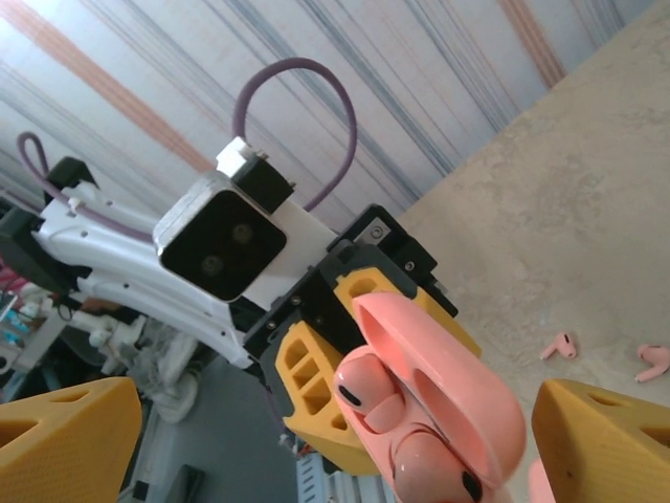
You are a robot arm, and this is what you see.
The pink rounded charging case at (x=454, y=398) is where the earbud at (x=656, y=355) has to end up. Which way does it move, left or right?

left

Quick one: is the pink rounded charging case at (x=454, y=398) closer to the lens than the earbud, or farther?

closer

